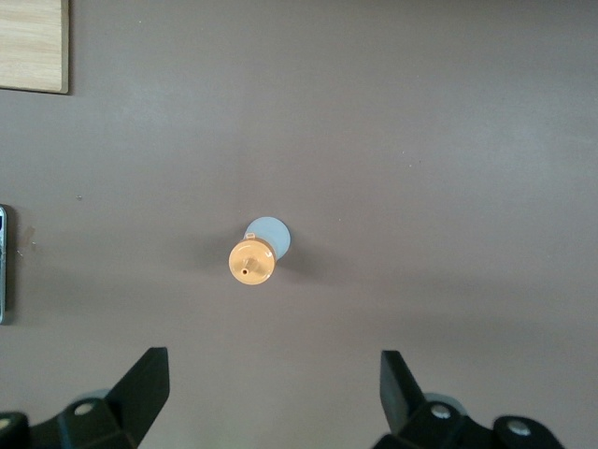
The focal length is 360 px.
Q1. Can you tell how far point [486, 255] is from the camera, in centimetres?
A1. 56.6

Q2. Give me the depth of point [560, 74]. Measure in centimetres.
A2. 52.4

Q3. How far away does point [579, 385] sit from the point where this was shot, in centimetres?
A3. 59.2

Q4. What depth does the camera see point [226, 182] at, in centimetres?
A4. 56.2

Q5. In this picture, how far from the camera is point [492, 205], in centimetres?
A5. 55.4

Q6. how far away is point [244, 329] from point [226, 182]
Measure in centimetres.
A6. 24.2

